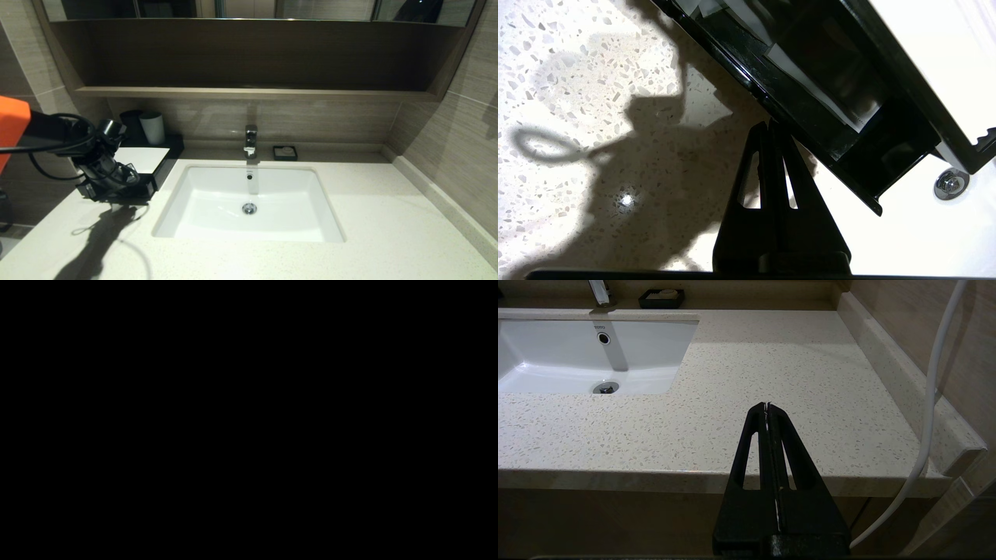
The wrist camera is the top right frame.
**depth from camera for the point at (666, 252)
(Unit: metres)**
0.184

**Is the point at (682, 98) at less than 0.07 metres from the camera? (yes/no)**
No

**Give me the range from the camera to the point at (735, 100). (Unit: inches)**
6.1

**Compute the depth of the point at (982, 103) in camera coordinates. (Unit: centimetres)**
10.1

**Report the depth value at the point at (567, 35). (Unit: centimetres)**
13.1

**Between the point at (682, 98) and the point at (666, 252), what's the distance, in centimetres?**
11.3

